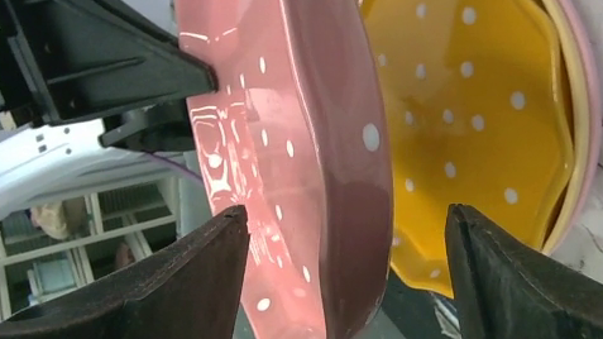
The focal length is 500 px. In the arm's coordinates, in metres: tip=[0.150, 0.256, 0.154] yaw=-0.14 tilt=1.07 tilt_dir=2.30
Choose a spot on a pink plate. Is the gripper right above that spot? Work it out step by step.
Pink plate: at (291, 133)
Where the gripper would land: (553, 156)
Gap right in the picture ≈ -0.034 m
Gap up in the picture ≈ 0.019 m
Picture right, in the arm's axes = (cos(yaw), sin(yaw)) = (cos(-0.14), sin(-0.14)) = (0.990, -0.140)
Picture up, in the arm's axes = (-sin(yaw), cos(yaw)) = (0.140, 0.990)
Move = gap right × picture right + gap up × picture up = -0.034 × (0.990, -0.140) + 0.019 × (0.140, 0.990) = (-0.031, 0.024) m
Target = tip + move = (0.150, 0.256) + (-0.031, 0.024) = (0.119, 0.280) m
Length of the move = √((-0.031)² + 0.024²) = 0.039 m
Lined up (within 0.02 m)? 0.039 ≥ 0.02, so no
